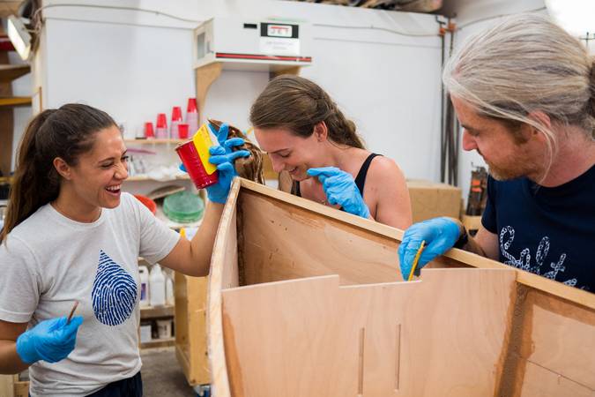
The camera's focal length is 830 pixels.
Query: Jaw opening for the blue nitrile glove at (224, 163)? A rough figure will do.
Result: about 0.1 meters
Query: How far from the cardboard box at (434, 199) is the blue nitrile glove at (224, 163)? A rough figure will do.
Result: about 1.5 meters
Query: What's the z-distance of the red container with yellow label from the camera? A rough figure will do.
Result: about 2.1 meters
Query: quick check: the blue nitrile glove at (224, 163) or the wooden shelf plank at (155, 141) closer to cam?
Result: the blue nitrile glove
